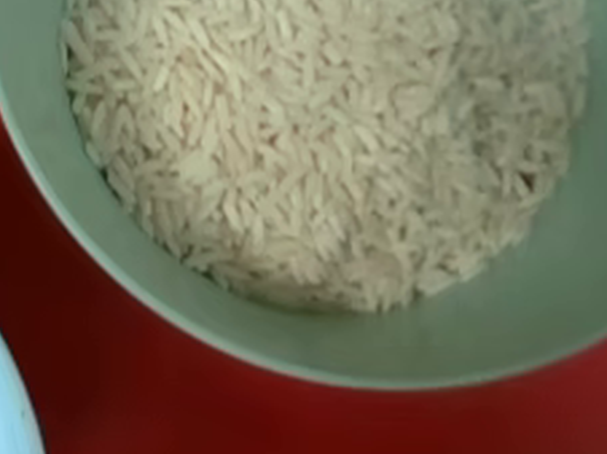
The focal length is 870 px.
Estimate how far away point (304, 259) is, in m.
0.15
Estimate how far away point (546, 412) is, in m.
0.17
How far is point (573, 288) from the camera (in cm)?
13.7
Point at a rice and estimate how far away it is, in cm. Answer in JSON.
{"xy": [326, 28], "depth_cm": 15.0}
